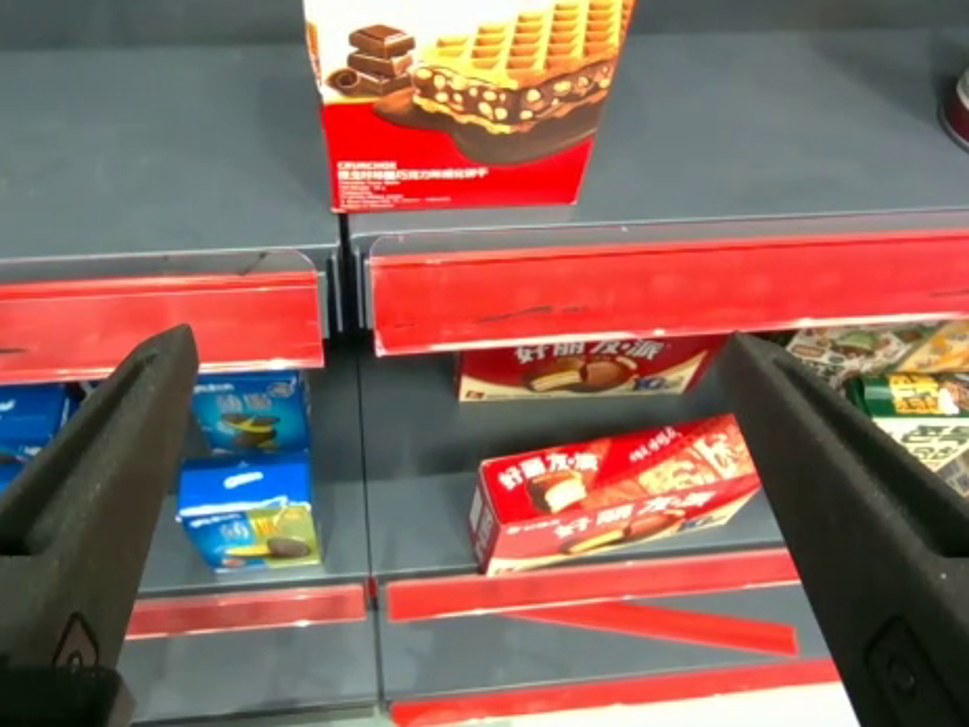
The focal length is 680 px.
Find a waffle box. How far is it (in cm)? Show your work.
Position in the image: (466, 82)
Edge pixels: (324, 104), (602, 104)
Apparent size = 602 − 324 = 278 px
Real size ≈ 9.3 cm
Distance from the camera = focal length × real size ÷ apparent size = 680 × 9.3 ÷ 278 = 22.7 cm
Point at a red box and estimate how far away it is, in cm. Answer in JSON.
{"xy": [573, 500], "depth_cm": 51.2}
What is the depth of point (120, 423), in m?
0.096
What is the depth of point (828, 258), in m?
0.262
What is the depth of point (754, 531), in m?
0.597
